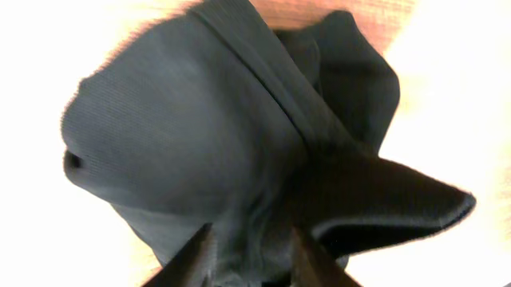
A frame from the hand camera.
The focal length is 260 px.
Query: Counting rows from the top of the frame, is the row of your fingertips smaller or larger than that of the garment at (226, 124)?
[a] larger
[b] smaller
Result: [a]
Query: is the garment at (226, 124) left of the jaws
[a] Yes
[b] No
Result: [a]
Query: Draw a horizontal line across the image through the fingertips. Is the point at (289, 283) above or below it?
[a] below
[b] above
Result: [a]
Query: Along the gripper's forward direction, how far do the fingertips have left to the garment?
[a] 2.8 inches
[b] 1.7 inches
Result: [a]
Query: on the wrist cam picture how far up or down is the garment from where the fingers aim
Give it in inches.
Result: Up: 0.6 inches
